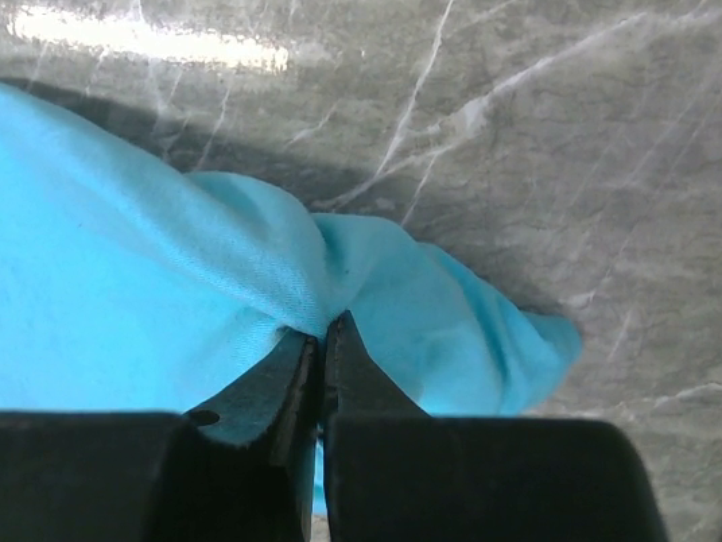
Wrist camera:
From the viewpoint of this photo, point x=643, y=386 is 11 inches away.
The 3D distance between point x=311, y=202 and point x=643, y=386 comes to 8 inches.
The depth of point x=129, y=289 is 10 inches.
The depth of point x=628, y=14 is 9 inches.
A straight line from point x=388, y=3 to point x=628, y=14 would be 4 inches long.
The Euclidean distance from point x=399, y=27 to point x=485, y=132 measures 2 inches.
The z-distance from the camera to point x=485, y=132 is 9 inches.
